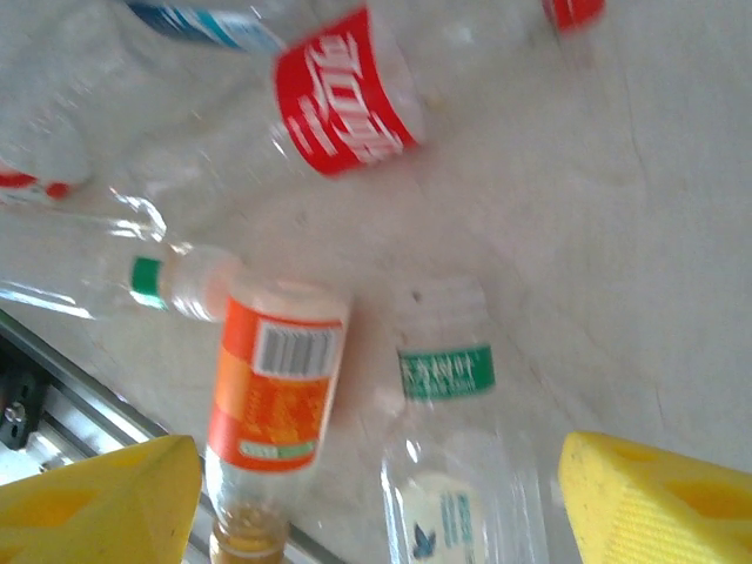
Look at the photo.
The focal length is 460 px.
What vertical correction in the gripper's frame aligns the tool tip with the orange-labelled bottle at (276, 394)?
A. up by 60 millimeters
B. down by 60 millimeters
B

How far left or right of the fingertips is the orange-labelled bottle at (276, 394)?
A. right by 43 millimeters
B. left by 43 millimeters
B

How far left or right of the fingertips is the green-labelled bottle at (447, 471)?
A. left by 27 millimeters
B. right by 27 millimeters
B

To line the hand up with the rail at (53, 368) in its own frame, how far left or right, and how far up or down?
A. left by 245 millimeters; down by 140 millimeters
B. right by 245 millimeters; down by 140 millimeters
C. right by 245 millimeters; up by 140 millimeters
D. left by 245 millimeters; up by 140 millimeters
A

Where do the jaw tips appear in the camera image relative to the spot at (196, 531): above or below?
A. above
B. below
A

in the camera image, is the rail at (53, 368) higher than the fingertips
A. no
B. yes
B

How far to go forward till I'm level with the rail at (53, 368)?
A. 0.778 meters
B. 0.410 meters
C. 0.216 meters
C

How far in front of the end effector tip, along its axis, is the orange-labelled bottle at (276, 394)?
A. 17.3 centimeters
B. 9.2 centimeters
B

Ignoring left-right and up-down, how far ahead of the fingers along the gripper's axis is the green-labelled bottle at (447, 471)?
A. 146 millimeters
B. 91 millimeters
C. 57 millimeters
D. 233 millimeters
C

